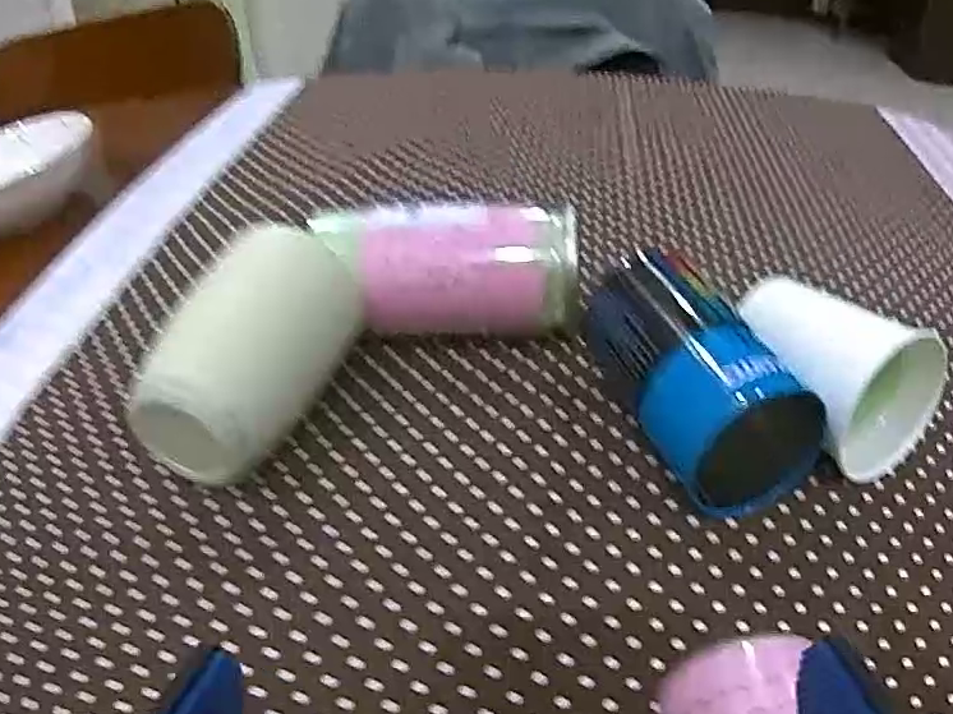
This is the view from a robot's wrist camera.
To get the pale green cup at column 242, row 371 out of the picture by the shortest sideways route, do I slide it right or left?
Left
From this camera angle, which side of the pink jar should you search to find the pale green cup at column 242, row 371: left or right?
Left
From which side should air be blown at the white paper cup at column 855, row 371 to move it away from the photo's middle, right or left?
Left
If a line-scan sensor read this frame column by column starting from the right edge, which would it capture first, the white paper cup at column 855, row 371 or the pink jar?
The white paper cup
